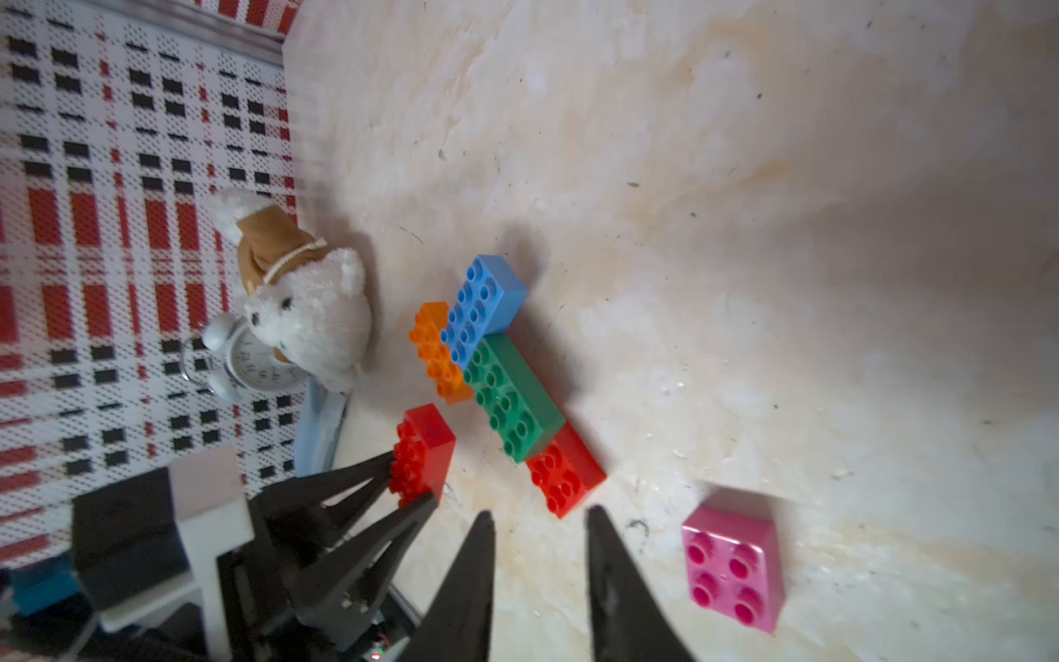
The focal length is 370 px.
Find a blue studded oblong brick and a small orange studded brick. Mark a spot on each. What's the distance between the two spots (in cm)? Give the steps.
Blue studded oblong brick: at (491, 295), depth ≈ 20.5 cm
Small orange studded brick: at (432, 318), depth ≈ 25.5 cm
Gap across the image ≈ 4.7 cm
Depth gap = 25.5 − 20.5 = 5.0 cm
Distance = √(gap across the image² + depth gap²) = √(4.7² + 5.0²) = 6.9 cm
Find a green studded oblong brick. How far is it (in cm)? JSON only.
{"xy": [527, 419], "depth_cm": 19.6}
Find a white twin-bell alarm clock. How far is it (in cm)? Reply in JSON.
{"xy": [251, 370], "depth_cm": 50.7}
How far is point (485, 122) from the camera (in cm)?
25.9
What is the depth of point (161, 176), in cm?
55.8
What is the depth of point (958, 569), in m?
0.117
